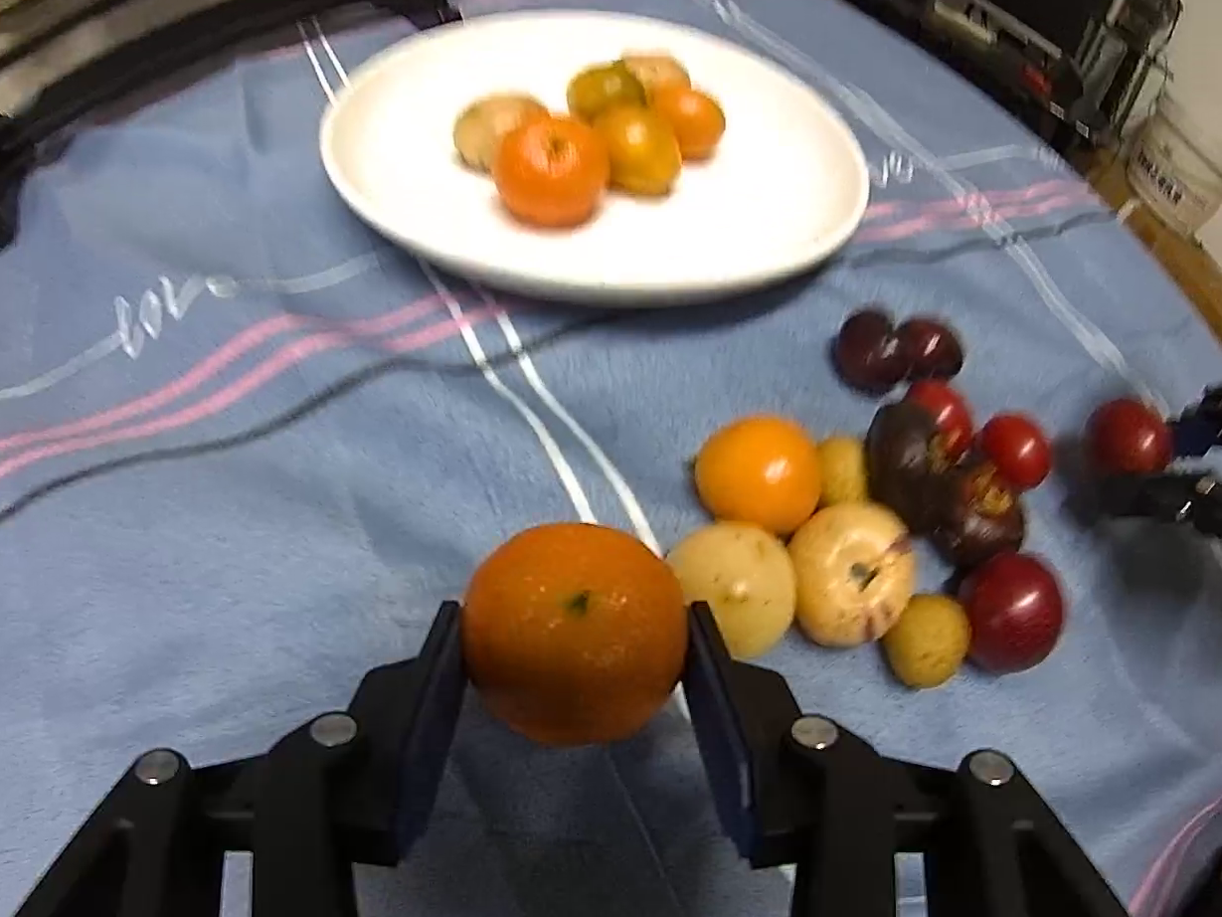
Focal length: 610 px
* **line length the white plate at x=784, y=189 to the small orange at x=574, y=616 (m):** 0.249
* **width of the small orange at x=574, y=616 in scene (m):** 0.040
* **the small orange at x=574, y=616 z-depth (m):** 0.099
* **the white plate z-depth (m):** 0.263
